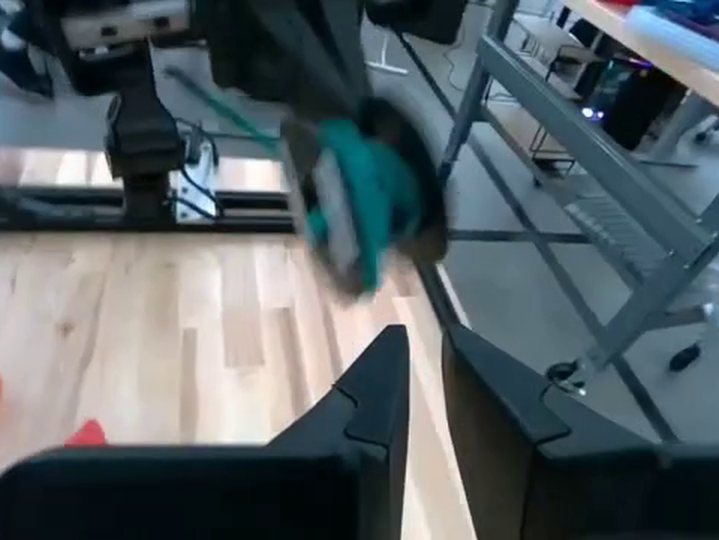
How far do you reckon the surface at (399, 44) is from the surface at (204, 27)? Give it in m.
3.95 m.
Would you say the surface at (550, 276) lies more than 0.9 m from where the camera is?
Yep.
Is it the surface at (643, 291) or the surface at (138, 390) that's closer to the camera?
The surface at (138, 390).
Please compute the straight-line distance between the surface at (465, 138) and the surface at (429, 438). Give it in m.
1.95 m.
